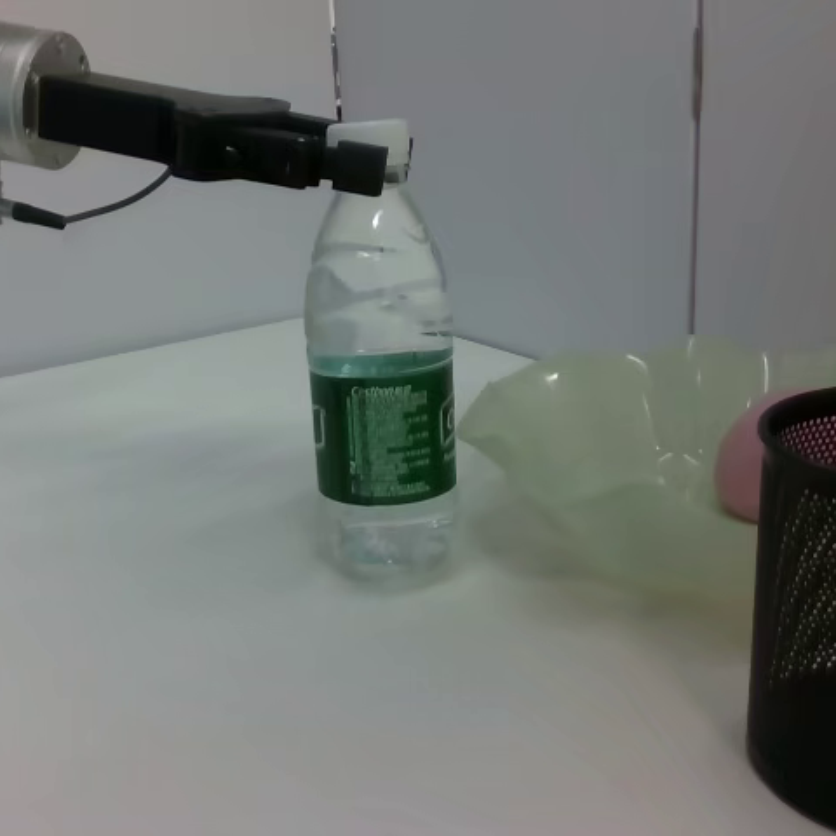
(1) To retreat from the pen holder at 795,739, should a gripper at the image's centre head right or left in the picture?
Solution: left
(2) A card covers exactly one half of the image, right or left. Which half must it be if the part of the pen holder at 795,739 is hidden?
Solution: right
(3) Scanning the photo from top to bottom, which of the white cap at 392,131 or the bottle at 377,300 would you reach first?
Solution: the white cap
